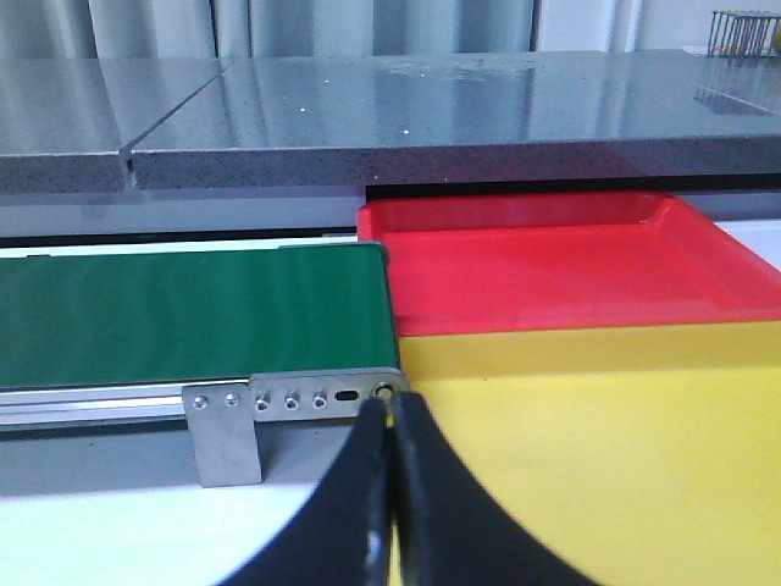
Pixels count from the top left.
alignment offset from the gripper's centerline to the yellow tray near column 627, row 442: right: 136 mm, down: 141 mm
